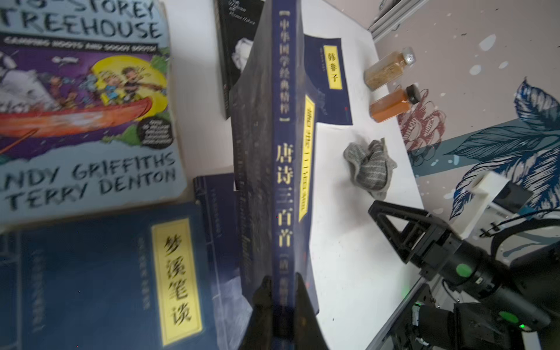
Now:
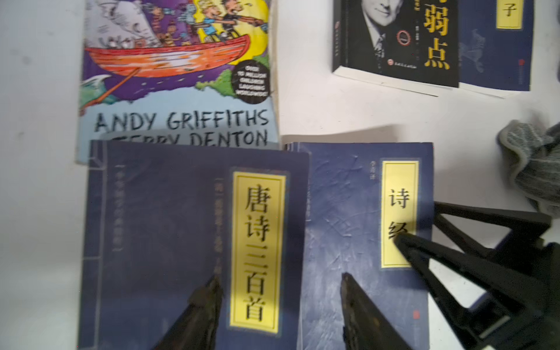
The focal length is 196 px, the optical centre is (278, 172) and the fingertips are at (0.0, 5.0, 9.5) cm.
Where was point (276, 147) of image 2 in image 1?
[184, 181]
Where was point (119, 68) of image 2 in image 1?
[11, 131]
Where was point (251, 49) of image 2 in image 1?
[153, 108]
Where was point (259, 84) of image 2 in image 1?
[163, 134]
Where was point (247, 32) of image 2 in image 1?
[149, 95]
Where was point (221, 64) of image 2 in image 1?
[126, 121]
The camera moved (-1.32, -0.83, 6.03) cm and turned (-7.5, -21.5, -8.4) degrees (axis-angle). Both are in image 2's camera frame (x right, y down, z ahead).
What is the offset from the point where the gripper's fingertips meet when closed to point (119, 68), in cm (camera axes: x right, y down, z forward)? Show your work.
Same point in image 1: (11, 131)
Lens distortion: small
With the camera's turn undone = (11, 131) rotated by (7.5, 21.5, 8.4) degrees = (156, 96)
Shift in x = 156 - 119 = 37 px
Pixels from centre = 156 - 278 = -122 px
Depth = (focal length · move right - pixels from centre · move ahead) / shift = (196 · (-1.32) - (-122) · 6.03) / 37 = (-258.72 - (-735.66)) / 37 = 476.94 / 37 = 12.9 cm
Right of the camera ≈ -10.5 cm
Down from the camera ≈ -6.4 cm
Offset = (right, down, depth) - fingertips = (-10.5, -6.4, 12.9) - (0.0, 5.0, 9.5) = (-10.5, -11.4, 3.4) cm
Between the fingers? no
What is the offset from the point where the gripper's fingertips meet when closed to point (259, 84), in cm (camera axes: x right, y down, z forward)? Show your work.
Same point in image 1: (163, 134)
Lens distortion: small, but non-square pixels can throw off triangulation
Depth ≈ 14.8 cm
Right of the camera ≈ -1.5 cm
Down from the camera ≈ -6.2 cm
Offset = (right, down, depth) - fingertips = (-1.5, -6.2, 14.8) - (0.0, 5.0, 9.5) = (-1.5, -11.2, 5.3) cm
Between the fingers? no
